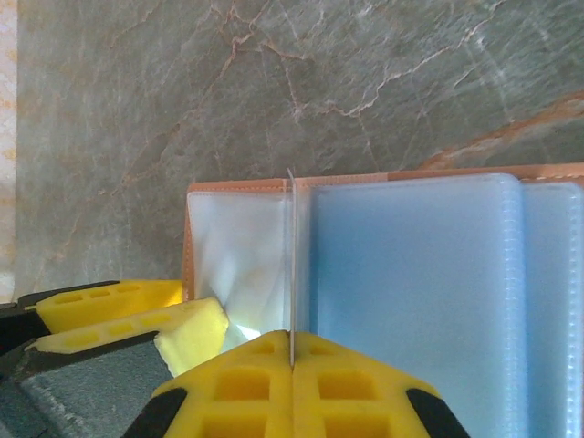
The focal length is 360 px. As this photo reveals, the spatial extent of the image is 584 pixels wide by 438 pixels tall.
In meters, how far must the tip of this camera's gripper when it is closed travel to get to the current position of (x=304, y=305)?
0.03

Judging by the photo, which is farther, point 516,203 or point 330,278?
point 330,278

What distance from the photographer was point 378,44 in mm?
112

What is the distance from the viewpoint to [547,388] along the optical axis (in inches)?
2.91

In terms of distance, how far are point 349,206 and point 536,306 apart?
51 millimetres

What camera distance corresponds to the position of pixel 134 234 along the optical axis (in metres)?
0.22

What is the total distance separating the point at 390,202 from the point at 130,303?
125 mm

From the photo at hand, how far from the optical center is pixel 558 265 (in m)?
0.07

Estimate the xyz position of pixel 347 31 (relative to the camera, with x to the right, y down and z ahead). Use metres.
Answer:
(0.017, -0.062, 0.119)

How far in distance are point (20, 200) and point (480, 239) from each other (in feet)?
1.72

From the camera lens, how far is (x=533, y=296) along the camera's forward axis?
7.5cm

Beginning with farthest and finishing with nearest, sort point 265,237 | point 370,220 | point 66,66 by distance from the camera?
point 66,66
point 265,237
point 370,220

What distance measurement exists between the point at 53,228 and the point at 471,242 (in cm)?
38.0

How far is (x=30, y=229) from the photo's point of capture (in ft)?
1.32

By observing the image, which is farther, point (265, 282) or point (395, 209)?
point (265, 282)

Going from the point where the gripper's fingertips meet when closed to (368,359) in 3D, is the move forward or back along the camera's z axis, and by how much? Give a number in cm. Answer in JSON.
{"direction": "back", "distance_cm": 1.8}

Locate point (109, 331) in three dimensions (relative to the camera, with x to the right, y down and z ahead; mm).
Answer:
(-63, 39, 119)

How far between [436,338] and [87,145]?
0.964 ft

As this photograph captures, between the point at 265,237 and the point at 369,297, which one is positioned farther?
the point at 265,237

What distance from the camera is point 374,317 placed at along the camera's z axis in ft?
0.32

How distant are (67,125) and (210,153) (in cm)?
22.5

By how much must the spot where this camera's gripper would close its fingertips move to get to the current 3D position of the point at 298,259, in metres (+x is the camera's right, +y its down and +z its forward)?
(0.001, -0.021, 0.026)

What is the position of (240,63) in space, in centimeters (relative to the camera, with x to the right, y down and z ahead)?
(-2.4, -6.7, 15.7)

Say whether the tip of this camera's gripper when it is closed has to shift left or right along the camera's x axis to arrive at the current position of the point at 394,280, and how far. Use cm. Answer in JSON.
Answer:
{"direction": "right", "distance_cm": 2.6}

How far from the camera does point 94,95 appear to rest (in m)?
0.27

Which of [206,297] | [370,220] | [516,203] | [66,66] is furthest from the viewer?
[66,66]

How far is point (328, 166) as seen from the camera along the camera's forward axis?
0.407ft
